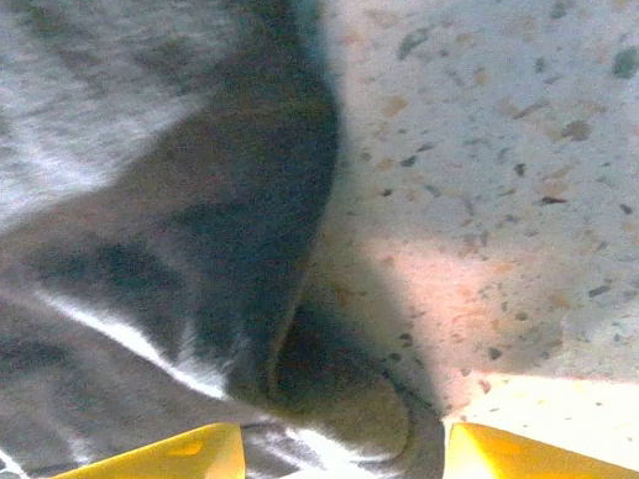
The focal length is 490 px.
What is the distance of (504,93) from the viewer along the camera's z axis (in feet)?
0.226

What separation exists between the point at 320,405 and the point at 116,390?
55 millimetres

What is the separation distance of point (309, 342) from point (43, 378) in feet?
0.229

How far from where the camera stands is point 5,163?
0.092 meters

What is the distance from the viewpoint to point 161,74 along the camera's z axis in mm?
79

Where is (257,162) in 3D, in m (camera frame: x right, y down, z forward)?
(-0.010, -0.013, 0.083)

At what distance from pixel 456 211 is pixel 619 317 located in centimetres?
3.6

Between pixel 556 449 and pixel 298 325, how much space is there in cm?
5.4

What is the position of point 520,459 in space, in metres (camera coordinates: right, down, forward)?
(0.031, 0.033, 0.070)

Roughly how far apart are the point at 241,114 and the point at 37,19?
0.035 metres

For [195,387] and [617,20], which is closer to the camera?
[617,20]

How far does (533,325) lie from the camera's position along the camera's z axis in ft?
0.291

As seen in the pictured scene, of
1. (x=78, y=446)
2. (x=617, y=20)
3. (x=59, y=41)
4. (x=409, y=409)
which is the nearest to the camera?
(x=617, y=20)

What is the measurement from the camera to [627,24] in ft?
0.199

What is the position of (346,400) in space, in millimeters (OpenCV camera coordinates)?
(6, 33, 97)

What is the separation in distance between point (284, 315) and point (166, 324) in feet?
0.078

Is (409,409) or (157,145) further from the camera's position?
(409,409)

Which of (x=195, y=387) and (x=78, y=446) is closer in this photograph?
(x=195, y=387)

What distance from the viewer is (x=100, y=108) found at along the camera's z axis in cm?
8.4

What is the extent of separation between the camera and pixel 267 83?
76 mm

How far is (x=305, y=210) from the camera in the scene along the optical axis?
0.085 m

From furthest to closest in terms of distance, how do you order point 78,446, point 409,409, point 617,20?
point 78,446 → point 409,409 → point 617,20

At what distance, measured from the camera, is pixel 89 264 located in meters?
0.098
